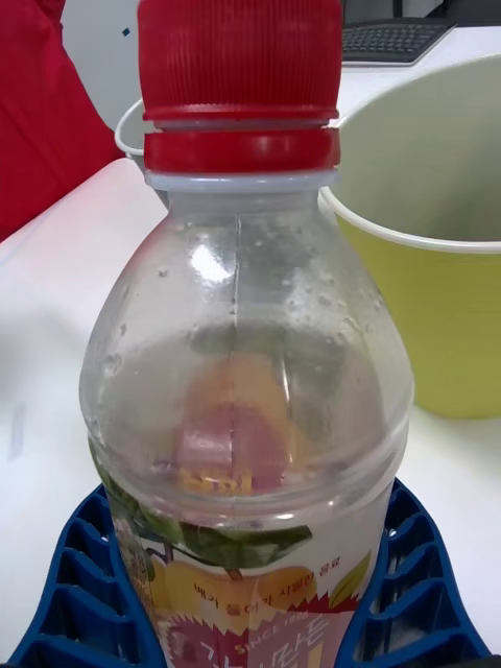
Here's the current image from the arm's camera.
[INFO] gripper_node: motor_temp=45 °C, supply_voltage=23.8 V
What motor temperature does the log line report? 45 °C
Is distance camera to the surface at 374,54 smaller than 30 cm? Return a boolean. false
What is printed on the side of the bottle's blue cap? The cap in view is red, not blue, and no printing shows on its side.
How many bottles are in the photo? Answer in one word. One
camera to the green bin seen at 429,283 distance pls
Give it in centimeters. about 22.8 cm
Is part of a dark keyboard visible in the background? Yes, near the top right.
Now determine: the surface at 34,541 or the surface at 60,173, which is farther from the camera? the surface at 60,173
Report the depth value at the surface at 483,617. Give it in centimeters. about 28.0 cm
